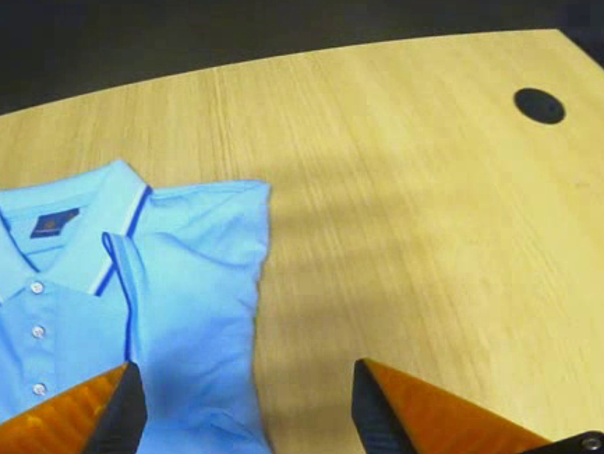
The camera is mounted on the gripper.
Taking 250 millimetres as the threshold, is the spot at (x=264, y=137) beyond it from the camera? Yes.
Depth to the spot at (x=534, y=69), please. About 396 millimetres.
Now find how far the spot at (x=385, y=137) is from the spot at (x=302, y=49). Looks like 147 millimetres.
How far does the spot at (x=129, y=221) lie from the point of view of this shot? 292 millimetres, roughly.
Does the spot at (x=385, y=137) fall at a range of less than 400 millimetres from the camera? Yes.
